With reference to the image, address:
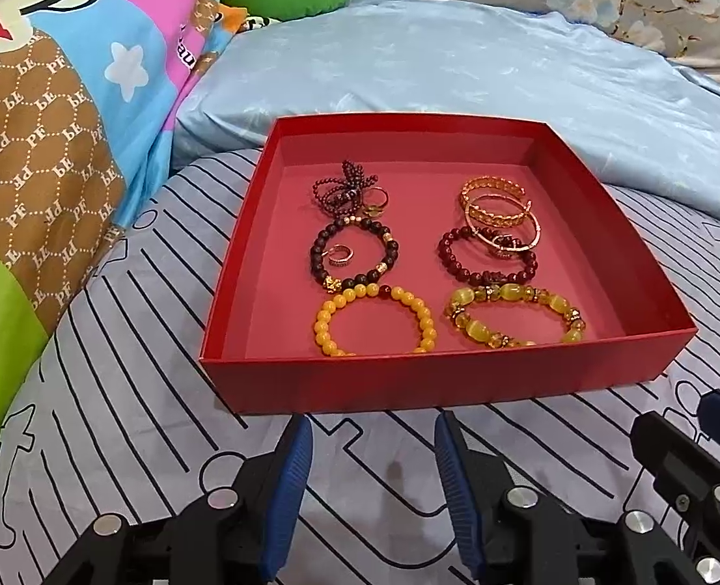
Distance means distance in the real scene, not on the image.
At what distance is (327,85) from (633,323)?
36.1 centimetres

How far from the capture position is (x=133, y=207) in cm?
32.7

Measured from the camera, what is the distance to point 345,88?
37.4cm

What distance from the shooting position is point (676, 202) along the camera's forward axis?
1.063 feet

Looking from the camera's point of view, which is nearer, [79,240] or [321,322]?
[321,322]

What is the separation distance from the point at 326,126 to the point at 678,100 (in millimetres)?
722

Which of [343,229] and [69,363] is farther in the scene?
[343,229]

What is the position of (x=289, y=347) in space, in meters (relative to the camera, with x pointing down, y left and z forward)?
(0.030, 0.038, 0.213)

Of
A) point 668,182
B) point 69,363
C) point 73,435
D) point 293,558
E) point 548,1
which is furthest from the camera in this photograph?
point 548,1

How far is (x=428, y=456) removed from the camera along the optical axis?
171mm

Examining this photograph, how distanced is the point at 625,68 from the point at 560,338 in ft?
2.557

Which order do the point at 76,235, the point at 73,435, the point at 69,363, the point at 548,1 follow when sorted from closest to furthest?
1. the point at 73,435
2. the point at 69,363
3. the point at 76,235
4. the point at 548,1

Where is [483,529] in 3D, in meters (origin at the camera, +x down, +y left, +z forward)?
(0.048, -0.025, 0.068)

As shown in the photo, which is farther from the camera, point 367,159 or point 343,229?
point 367,159

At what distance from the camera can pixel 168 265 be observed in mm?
264

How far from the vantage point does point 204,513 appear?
0.069 m

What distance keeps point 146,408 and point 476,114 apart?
362 mm

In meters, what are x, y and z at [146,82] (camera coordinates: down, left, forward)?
(-0.215, 0.215, 0.323)

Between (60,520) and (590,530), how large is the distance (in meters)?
0.231

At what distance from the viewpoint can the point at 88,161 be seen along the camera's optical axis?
256 millimetres

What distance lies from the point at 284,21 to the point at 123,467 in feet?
2.933

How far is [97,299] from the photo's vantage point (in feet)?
0.796

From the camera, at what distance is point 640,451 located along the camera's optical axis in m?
0.103
